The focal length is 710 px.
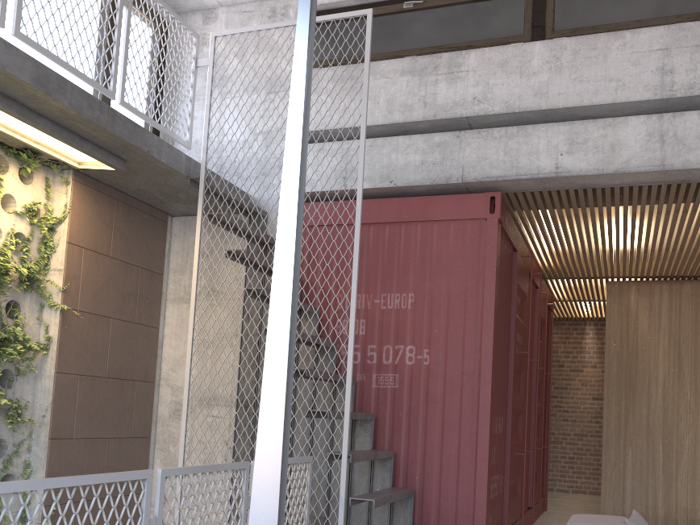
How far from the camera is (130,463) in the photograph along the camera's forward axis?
6082mm

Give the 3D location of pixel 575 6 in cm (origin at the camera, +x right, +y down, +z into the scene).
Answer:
(183, -206, 601)

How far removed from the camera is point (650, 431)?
845 cm

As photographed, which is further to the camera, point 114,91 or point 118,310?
point 118,310

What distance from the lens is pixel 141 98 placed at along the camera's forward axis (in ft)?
22.6

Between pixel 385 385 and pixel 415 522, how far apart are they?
45.4 inches

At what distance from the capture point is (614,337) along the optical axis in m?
8.86

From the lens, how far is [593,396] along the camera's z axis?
1249cm

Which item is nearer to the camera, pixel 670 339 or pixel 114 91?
pixel 114 91

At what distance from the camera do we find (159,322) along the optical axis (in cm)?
658

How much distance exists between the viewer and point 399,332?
19.5ft

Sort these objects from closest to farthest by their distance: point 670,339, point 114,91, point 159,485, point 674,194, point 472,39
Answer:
point 159,485 → point 114,91 → point 674,194 → point 472,39 → point 670,339

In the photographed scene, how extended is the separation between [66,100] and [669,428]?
7462mm

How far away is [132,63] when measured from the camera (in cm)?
679

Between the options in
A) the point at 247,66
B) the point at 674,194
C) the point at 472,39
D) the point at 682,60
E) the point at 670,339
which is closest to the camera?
the point at 682,60

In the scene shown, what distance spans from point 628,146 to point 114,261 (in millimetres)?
4237

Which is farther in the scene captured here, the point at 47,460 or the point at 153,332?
the point at 153,332

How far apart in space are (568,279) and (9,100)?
7.10 m

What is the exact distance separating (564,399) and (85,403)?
9.38 metres

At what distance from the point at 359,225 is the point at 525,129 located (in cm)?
174

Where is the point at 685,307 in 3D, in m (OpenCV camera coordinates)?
(4.16, 0.55, 8.64)

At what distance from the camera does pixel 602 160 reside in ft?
18.2

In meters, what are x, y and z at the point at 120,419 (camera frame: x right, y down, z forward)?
(-1.97, 1.35, 6.00)
